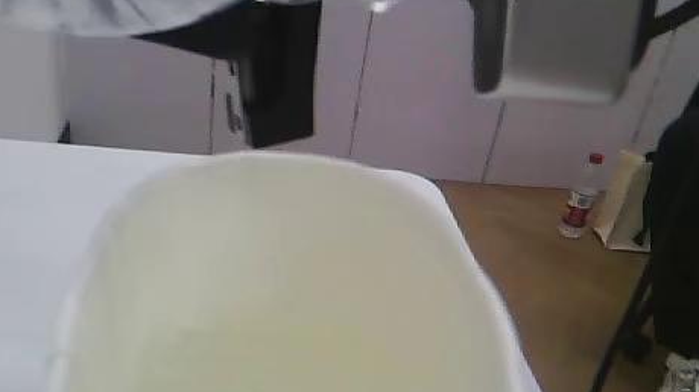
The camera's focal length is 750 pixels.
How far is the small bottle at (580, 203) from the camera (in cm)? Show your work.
True size ~ 26.1 cm
Edge pixels: (568, 237), (599, 153)
Size in the image = sqrt((599 - 568)**2 + (237 - 153)**2) = 90 px
Depth = focal length * true size / size in the image = 750 * 26.1 / 90 = 217.5 cm
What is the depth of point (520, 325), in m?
1.713
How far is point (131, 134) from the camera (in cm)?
212.0
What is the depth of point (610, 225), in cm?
214.8
